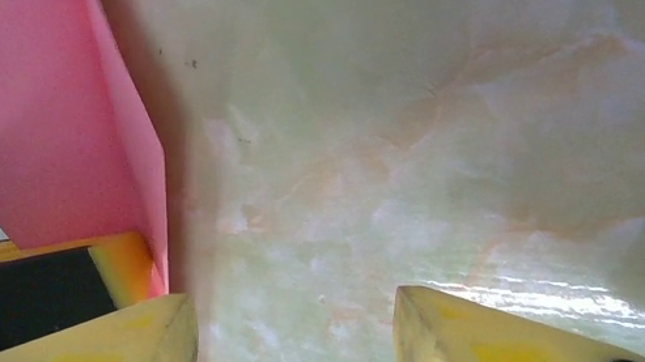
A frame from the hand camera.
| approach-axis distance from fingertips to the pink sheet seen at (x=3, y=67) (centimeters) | 10 |
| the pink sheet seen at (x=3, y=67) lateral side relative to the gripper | left |
